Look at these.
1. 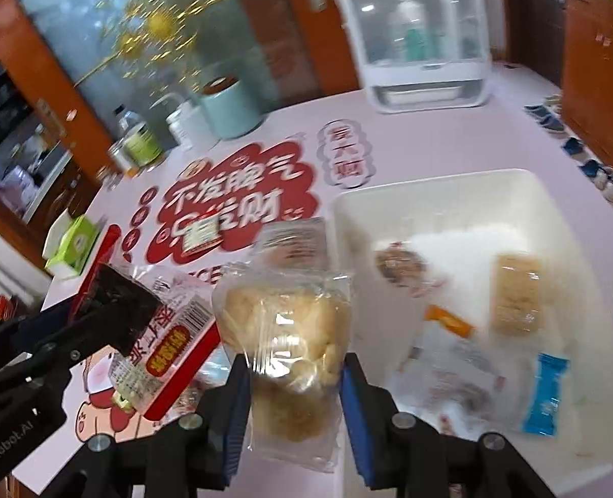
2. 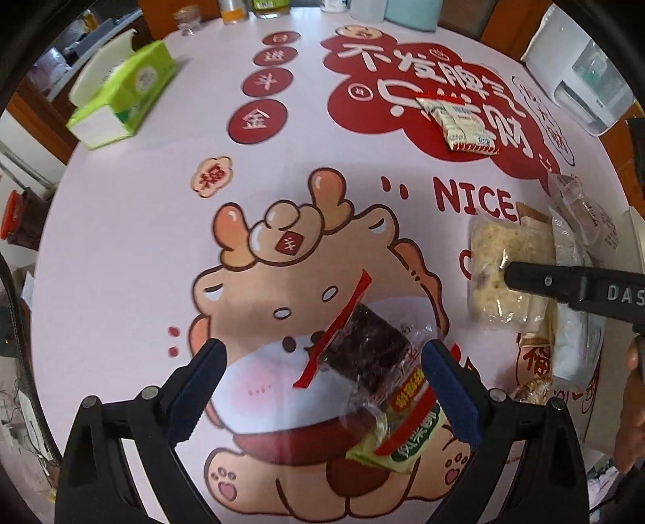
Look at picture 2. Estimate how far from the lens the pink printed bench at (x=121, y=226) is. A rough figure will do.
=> 6 inches
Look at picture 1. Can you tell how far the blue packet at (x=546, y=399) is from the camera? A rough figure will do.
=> 8 inches
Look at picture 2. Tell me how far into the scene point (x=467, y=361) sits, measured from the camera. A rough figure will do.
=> 6 inches
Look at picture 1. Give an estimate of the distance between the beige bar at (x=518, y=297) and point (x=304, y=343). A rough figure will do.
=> 10 inches
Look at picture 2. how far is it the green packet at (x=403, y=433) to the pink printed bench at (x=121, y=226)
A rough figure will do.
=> 11 inches
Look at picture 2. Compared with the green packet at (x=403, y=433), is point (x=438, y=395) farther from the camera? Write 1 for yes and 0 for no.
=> 0
